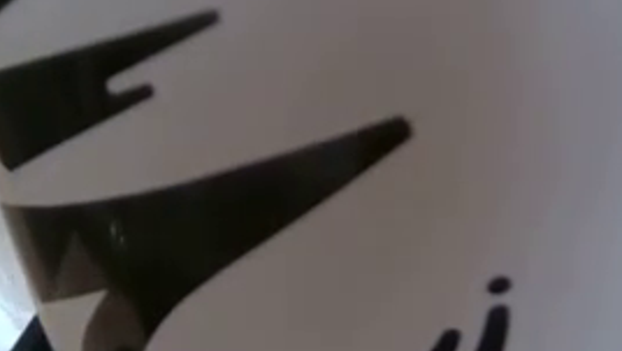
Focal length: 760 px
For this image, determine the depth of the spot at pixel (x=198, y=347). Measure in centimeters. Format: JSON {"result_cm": 6.0}
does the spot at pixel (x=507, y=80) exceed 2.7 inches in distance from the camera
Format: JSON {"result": false}
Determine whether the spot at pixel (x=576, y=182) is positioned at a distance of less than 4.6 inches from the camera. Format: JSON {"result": true}
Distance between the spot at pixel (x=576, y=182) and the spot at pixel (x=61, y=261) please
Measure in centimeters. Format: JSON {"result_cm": 4.0}
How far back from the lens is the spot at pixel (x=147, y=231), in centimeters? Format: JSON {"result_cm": 5.7}
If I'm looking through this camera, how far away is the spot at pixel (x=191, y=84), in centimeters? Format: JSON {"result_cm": 5.2}
